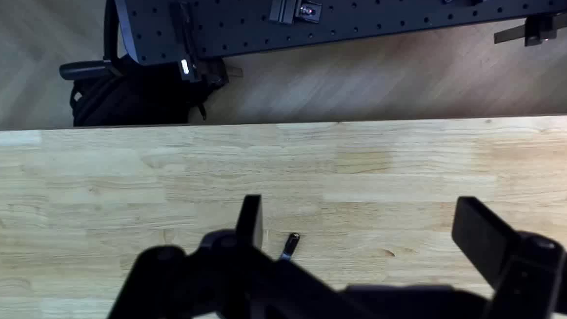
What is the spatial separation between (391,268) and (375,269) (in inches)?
1.10

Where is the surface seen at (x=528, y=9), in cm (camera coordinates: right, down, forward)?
(33.7, -20.7, 48.9)

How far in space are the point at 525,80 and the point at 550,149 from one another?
79.6 cm

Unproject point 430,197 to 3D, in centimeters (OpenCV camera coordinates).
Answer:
(24.5, 6.3, 58.8)

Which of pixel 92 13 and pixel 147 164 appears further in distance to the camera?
pixel 92 13

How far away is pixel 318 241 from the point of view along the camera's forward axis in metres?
0.632

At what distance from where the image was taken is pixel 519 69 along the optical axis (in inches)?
46.61

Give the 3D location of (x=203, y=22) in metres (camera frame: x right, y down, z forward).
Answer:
(-0.122, -0.209, 0.554)

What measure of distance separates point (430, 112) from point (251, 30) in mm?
905

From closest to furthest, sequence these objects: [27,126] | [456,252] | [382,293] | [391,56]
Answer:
[382,293], [456,252], [391,56], [27,126]

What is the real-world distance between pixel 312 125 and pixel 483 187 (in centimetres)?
29.5

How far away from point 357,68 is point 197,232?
853mm

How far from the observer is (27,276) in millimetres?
729

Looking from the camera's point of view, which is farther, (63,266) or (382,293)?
(63,266)

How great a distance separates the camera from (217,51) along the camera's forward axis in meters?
0.561

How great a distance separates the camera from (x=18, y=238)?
2.329 ft

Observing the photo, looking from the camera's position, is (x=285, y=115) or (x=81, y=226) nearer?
(x=81, y=226)

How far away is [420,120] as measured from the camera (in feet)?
1.846

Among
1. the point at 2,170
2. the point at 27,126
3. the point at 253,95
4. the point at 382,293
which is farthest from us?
the point at 27,126

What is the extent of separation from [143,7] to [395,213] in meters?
0.520

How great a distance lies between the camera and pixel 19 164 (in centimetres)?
67.2

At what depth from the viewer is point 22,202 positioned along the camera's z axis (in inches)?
27.16

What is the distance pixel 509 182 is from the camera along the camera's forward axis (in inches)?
22.26
